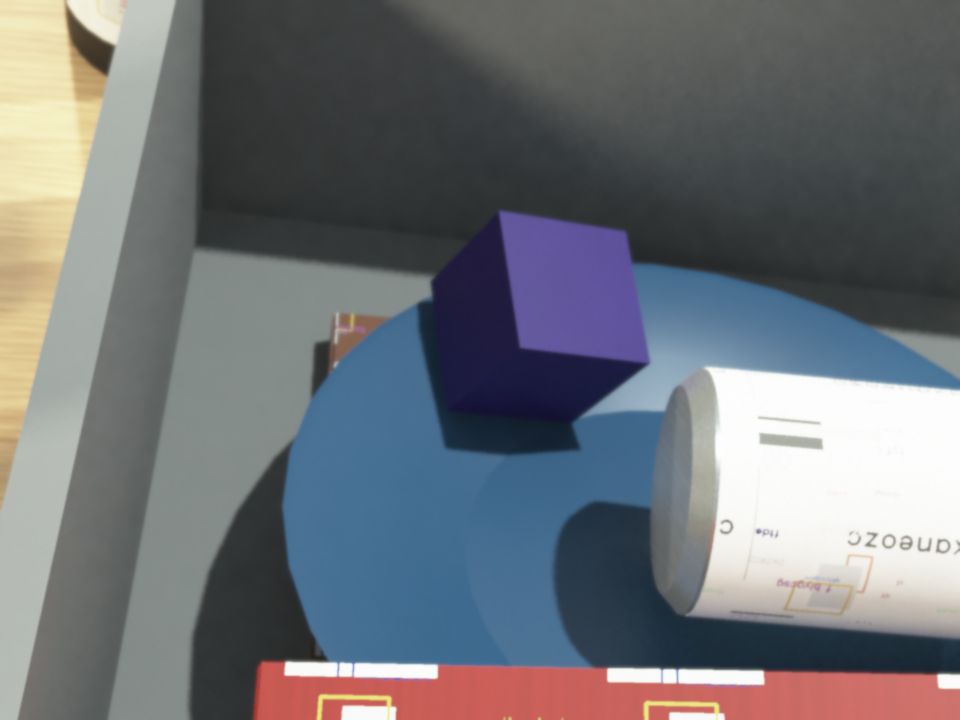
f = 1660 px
Compared to 10 centimeters, is the block at pixel (537, 319) wider?
Options: Yes | No
No
the depth at the block at pixel (537, 319)?
Options: 21.5 centimeters | 37.9 centimeters
37.9 centimeters
